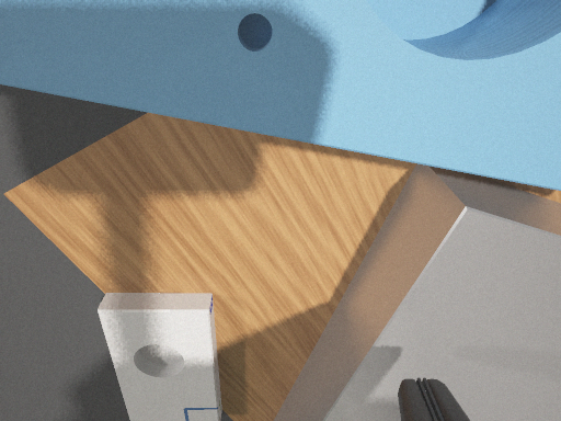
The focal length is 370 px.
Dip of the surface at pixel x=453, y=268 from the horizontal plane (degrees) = 0
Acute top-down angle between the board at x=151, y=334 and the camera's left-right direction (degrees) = 88
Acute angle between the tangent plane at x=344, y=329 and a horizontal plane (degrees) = 90
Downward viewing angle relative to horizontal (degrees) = 60
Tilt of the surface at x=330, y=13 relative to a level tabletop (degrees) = 0
